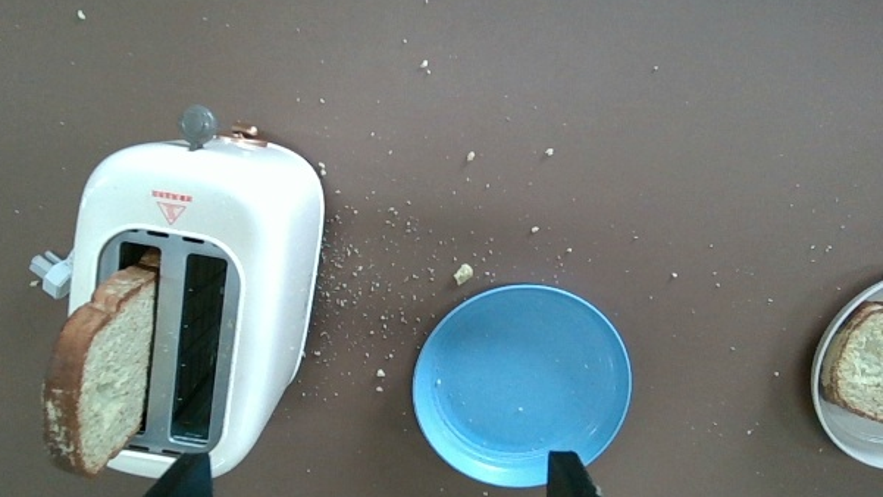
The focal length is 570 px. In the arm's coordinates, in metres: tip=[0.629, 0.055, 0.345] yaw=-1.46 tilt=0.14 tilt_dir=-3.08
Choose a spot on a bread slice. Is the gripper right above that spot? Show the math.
Bread slice: pixel (97, 374)
Spot straight below the gripper: (408, 230)
Error right in the image ≈ -0.164 m
Error up in the image ≈ -0.033 m
Image right, in the arm's axes = (cos(yaw), sin(yaw)) = (cos(-1.46), sin(-1.46)) = (0.111, -0.994)
Image up, in the arm's axes = (-sin(yaw), cos(yaw)) = (0.994, 0.111)
Move = error right × image right + error up × image up = -0.164 × (0.111, -0.994) + (-0.033) × (0.994, 0.111) = (-0.051, 0.159) m
Goal = tip + move = (0.629, 0.055) + (-0.051, 0.159) = (0.578, 0.214) m
Length of the move = √((-0.051)² + 0.159²) = 0.167 m
Lined up (within 0.02 m)? 0.167 ≥ 0.02, so no
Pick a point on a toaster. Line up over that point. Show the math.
Toaster: pixel (228, 205)
Spot straight below the gripper: (408, 230)
Error right in the image ≈ -0.102 m
Error up in the image ≈ 0.050 m
Image right, in the arm's axes = (cos(yaw), sin(yaw)) = (cos(-1.46), sin(-1.46)) = (0.111, -0.994)
Image up, in the arm's axes = (-sin(yaw), cos(yaw)) = (0.994, 0.111)
Move = error right × image right + error up × image up = -0.102 × (0.111, -0.994) + 0.050 × (0.994, 0.111) = (0.038, 0.107) m
Goal = tip + move = (0.629, 0.055) + (0.038, 0.107) = (0.667, 0.162) m
Length of the move = √(0.038² + 0.107²) = 0.114 m
Lined up before moving (within 0.02 m)? 0.114 ≥ 0.02, so no
